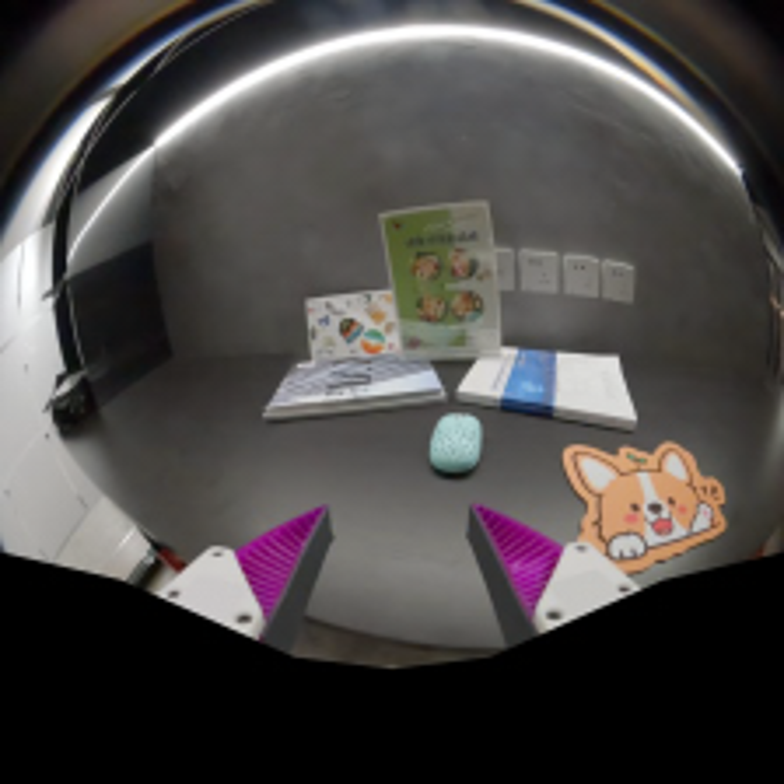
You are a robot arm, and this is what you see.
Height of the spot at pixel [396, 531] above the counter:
0.0 cm
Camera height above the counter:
24.0 cm
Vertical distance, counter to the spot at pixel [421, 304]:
12.8 cm
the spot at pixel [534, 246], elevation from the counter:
24.6 cm
